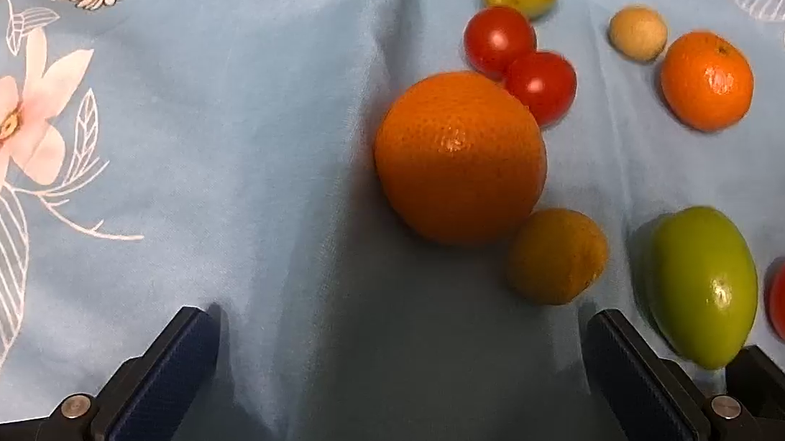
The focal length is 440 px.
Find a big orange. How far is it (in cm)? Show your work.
Pixel: (458, 157)
Edge pixels: (447, 72), (473, 245)
Size in the image = √((473 − 447)² + (245 − 72)²) = 175 px
Real size ≈ 3.9 cm
Depth = focal length × real size ÷ size in the image = 440 × 3.9 ÷ 175 = 9.8 cm
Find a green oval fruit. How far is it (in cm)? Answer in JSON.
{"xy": [701, 286], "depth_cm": 8.6}
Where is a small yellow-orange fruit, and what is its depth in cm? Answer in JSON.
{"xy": [556, 256], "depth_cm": 9.4}
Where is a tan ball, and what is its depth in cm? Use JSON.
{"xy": [636, 31], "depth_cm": 15.6}
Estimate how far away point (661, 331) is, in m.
0.10
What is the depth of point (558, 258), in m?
0.09
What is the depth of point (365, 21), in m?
0.12
